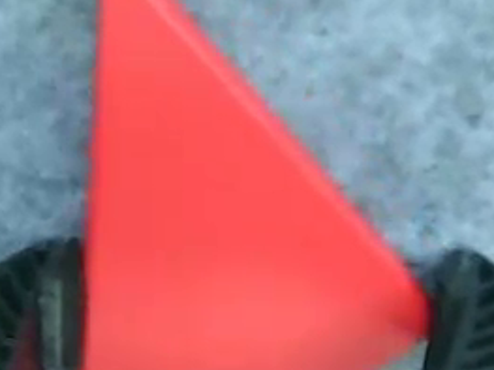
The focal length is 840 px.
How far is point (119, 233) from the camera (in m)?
0.10
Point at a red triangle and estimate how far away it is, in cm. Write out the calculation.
Pixel: (248, 295)
Edges: (88, 241), (399, 259)
Span in pixels = sqrt((399 - 88)**2 + (259 - 241)**2) = 312 px
Real span ~ 3.9 cm
Depth = focal length * real span / span in pixels = 840 * 3.9 / 312 = 10.5 cm
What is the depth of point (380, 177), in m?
0.11
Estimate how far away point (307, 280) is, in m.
0.11
